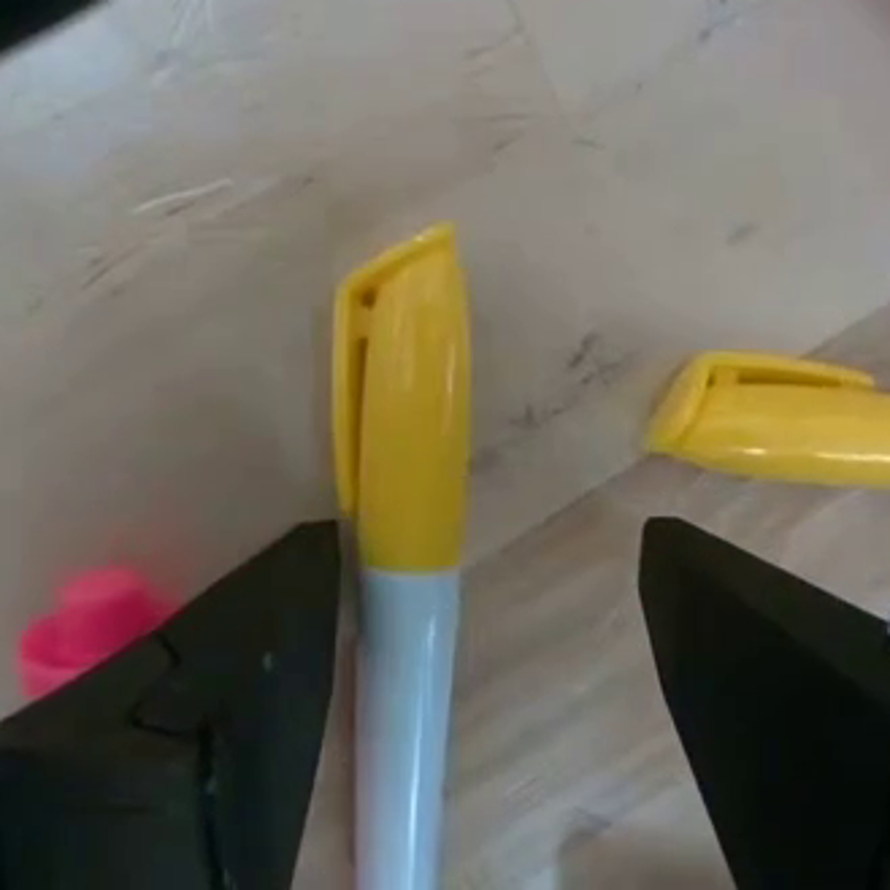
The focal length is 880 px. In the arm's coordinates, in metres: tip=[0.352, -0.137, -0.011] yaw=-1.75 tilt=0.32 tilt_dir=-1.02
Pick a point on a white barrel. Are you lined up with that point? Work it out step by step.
White barrel: pixel (407, 596)
Spot straight below the gripper: (492, 559)
Gap right in the image ≈ -0.013 m
Gap up in the image ≈ 0.000 m
Image right, in the arm's axes = (cos(yaw), sin(yaw)) = (cos(-1.75), sin(-1.75)) = (-0.178, -0.984)
Image up, in the arm's axes = (-sin(yaw), cos(yaw)) = (0.984, -0.178)
Move = gap right * image right + gap up * image up = -0.013 * (-0.178, -0.984) + 0.000 * (0.984, -0.178) = (0.002, 0.013) m
New position = tip + move = (0.352, -0.137) + (0.002, 0.013) = (0.354, -0.124) m
Distance to move = sqrt(0.002^2 + 0.013^2) = 0.013 m
Lined up (within 0.02 m)? 0.013 < 0.02, so yes
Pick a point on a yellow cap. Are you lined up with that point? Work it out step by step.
Yellow cap: pixel (780, 417)
Spot straight below the gripper: (492, 559)
Gap right in the image ≈ 0.033 m
Gap up in the image ≈ 0.018 m
Image right, in the arm's axes = (cos(yaw), sin(yaw)) = (cos(-1.75), sin(-1.75)) = (-0.178, -0.984)
Image up, in the arm's axes = (-sin(yaw), cos(yaw)) = (0.984, -0.178)
Move = gap right * image right + gap up * image up = 0.033 * (-0.178, -0.984) + 0.018 * (0.984, -0.178) = (0.012, -0.036) m
New position = tip + move = (0.352, -0.137) + (0.012, -0.036) = (0.364, -0.173) m
Distance to move = sqrt(0.012^2 + (-0.036)^2) = 0.038 m
Lined up (within 0.02 m)? 0.038 >= 0.02, so no
